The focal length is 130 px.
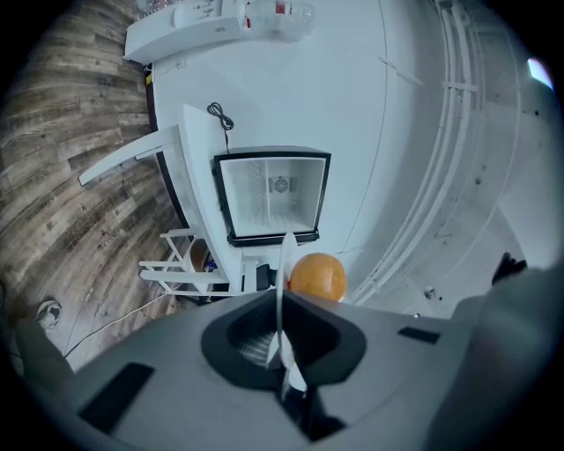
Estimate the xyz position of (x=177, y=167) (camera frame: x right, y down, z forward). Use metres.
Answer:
(-0.893, -0.502, 0.919)

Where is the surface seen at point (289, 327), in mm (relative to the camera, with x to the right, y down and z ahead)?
(7, 85, 96)

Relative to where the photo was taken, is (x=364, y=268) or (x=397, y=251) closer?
(x=397, y=251)

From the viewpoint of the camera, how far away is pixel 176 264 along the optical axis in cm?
70.0

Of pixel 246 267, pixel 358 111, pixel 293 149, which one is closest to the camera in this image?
pixel 293 149

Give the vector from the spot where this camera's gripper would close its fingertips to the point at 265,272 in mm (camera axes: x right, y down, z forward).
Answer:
(-197, 509, 1430)

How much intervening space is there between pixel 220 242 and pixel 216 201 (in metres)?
0.180

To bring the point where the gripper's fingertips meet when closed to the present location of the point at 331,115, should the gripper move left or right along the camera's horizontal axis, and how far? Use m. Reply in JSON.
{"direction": "right", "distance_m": 0.335}

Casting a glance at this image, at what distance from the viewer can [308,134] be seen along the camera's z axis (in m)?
0.723

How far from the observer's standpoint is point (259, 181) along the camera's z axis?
72.1cm

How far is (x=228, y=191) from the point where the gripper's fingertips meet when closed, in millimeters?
520

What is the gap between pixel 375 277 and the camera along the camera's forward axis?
2.018 metres

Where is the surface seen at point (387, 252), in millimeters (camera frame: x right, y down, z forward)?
(1675, 419, 1761)

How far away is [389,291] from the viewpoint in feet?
7.055

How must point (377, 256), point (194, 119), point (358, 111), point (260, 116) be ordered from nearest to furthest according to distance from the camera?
point (194, 119) → point (260, 116) → point (358, 111) → point (377, 256)

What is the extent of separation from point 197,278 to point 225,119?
91.2 cm

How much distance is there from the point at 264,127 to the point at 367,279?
9.340ft

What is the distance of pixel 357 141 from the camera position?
2.986 ft

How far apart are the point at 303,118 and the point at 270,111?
0.198m

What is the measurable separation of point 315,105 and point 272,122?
290 mm

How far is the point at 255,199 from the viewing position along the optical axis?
78.3 cm

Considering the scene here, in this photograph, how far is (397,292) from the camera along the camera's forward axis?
199.4cm

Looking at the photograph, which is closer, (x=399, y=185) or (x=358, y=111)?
(x=358, y=111)

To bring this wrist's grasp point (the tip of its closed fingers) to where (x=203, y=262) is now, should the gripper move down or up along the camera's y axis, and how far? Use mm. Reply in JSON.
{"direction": "down", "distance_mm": 200}

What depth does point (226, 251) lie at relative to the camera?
629mm

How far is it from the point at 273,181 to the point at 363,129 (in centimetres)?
89.6

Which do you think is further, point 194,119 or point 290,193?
point 290,193
